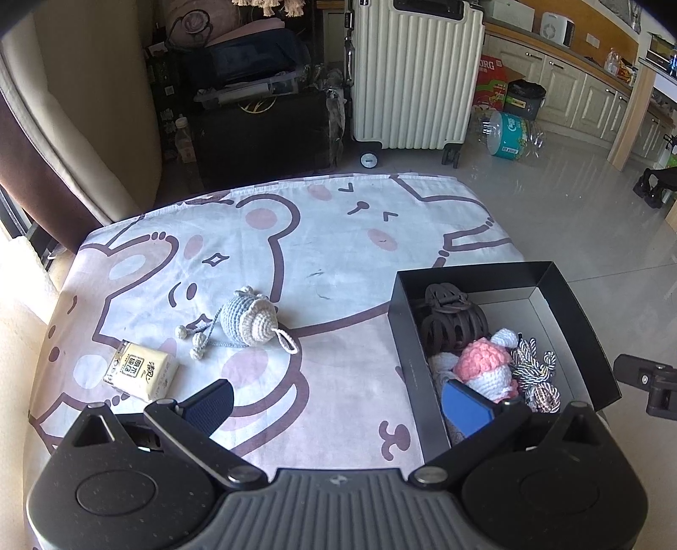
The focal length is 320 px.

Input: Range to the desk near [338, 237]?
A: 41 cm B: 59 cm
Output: A
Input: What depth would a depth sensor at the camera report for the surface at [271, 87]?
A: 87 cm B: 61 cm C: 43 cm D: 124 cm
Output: B
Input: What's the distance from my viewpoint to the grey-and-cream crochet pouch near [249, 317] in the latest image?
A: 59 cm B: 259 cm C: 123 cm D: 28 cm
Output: D
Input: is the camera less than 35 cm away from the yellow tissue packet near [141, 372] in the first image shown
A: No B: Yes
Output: B
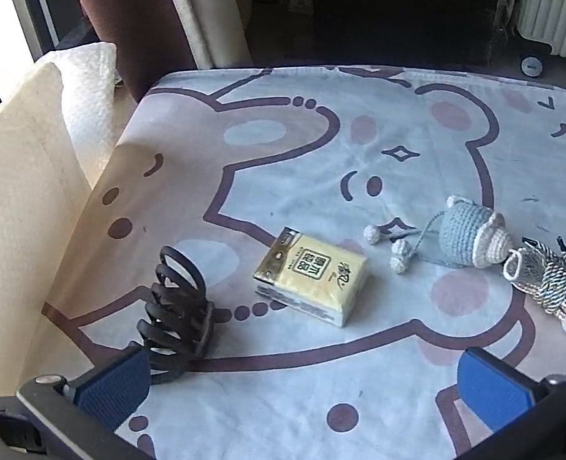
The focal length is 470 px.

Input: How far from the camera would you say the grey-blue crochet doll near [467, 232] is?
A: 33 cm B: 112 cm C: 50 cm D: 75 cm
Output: A
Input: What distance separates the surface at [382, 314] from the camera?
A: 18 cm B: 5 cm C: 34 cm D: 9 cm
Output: C
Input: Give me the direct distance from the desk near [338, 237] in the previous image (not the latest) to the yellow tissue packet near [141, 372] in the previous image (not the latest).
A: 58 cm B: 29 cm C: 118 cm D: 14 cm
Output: B
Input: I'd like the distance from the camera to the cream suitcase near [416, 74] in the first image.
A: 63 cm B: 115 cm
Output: A
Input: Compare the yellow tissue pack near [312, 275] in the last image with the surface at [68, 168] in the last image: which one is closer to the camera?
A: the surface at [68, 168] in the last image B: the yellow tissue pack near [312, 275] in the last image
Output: B
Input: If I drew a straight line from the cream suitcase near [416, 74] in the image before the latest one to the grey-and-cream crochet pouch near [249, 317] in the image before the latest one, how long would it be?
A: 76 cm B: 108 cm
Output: A
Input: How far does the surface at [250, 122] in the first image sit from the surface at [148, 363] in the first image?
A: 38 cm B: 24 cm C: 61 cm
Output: C
